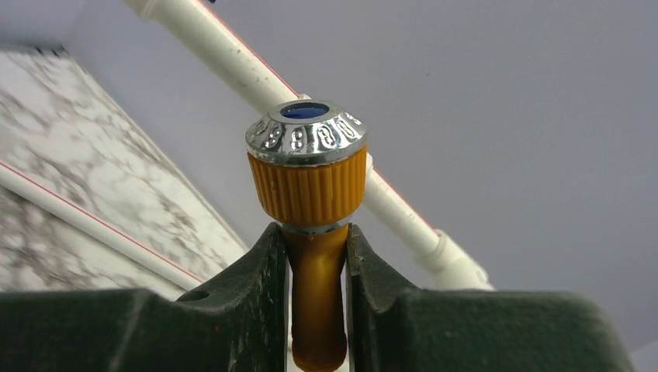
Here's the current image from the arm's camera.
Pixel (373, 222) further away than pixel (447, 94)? Yes
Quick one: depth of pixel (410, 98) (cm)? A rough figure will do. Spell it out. Fifty-seven centimetres
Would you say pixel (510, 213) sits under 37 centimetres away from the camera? No
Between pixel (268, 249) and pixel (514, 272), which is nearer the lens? Pixel (268, 249)
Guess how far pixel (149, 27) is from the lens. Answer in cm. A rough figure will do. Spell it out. Sixty-six centimetres
